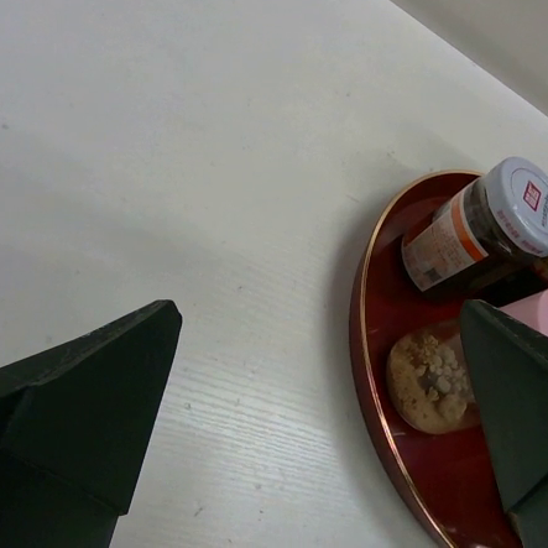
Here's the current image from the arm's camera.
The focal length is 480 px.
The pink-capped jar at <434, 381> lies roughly 5.8 inches from the fingertips.
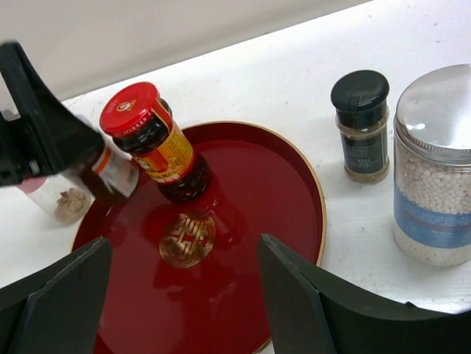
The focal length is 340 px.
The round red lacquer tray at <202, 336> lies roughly 7.8 inches from the fingertips.
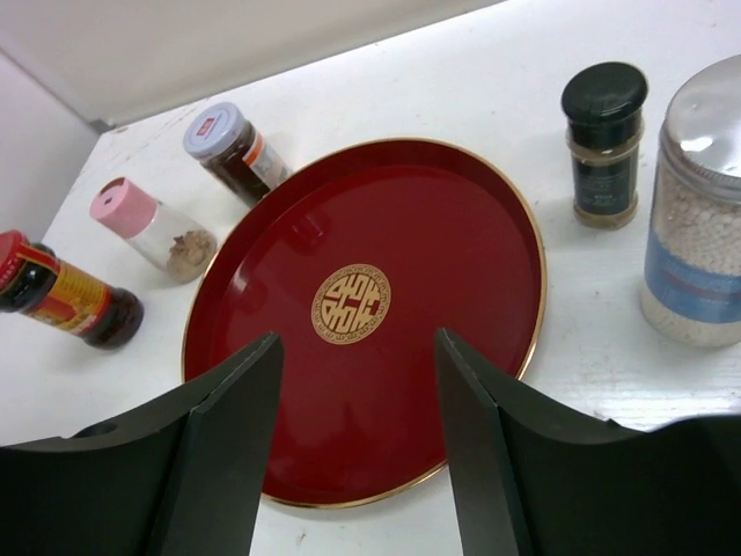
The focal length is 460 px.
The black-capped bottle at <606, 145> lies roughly 7.5 inches from the fingertips.
